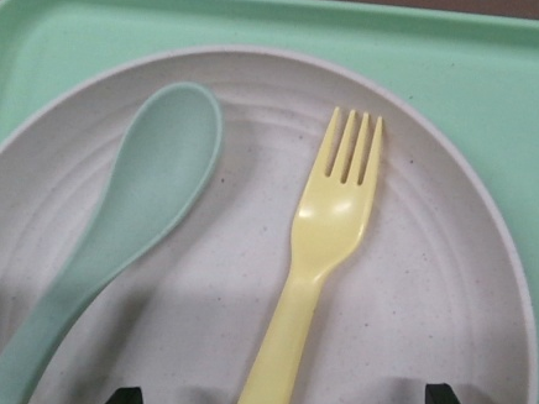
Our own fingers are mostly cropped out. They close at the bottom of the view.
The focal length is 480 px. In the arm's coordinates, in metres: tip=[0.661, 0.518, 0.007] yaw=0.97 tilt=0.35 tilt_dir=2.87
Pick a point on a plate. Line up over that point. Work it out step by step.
Plate: pixel (428, 304)
Going straight down, the gripper lands at: (285, 393)
Gap right in the image ≈ 0.049 m
Gap up in the image ≈ 0.029 m
Image right, in the arm's axes = (cos(yaw), sin(yaw)) = (cos(0.97), sin(0.97)) = (0.565, 0.825)
Image up, in the arm's axes = (-sin(yaw), cos(yaw)) = (-0.825, 0.565)
Move = gap right · image right + gap up · image up = 0.049 · (0.565, 0.825) + 0.029 · (-0.825, 0.565) = (0.004, 0.057) m
Goal = tip + move = (0.661, 0.518) + (0.004, 0.057) = (0.665, 0.575) m
Distance to move = √(0.004² + 0.057²) = 0.057 m
Lined up before moving (within 0.02 m)? 0.057 ≥ 0.02, so no
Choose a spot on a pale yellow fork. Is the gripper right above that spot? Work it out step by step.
Pale yellow fork: pixel (334, 208)
Going straight down, the gripper lands at: (285, 393)
Gap right in the image ≈ 0.019 m
Gap up in the image ≈ 0.062 m
Image right, in the arm's axes = (cos(yaw), sin(yaw)) = (cos(0.97), sin(0.97)) = (0.565, 0.825)
Image up, in the arm's axes = (-sin(yaw), cos(yaw)) = (-0.825, 0.565)
Move = gap right · image right + gap up · image up = 0.019 · (0.565, 0.825) + 0.062 · (-0.825, 0.565) = (-0.040, 0.051) m
Goal = tip + move = (0.661, 0.518) + (-0.040, 0.051) = (0.621, 0.569) m
Distance to move = √((-0.040)² + 0.051²) = 0.065 m
Lined up (within 0.02 m)? 0.065 ≥ 0.02, so no
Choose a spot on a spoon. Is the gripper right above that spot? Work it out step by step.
Spoon: pixel (163, 164)
Going straight down, the gripper lands at: (285, 393)
Gap right in the image ≈ -0.037 m
Gap up in the image ≈ 0.077 m
Image right, in the arm's axes = (cos(yaw), sin(yaw)) = (cos(0.97), sin(0.97)) = (0.565, 0.825)
Image up, in the arm's axes = (-sin(yaw), cos(yaw)) = (-0.825, 0.565)
Move = gap right · image right + gap up · image up = -0.037 · (0.565, 0.825) + 0.077 · (-0.825, 0.565) = (-0.084, 0.013) m
Goal = tip + move = (0.661, 0.518) + (-0.084, 0.013) = (0.577, 0.531) m
Distance to move = √((-0.084)² + 0.013²) = 0.085 m
Lined up (within 0.02 m)? 0.085 ≥ 0.02, so no
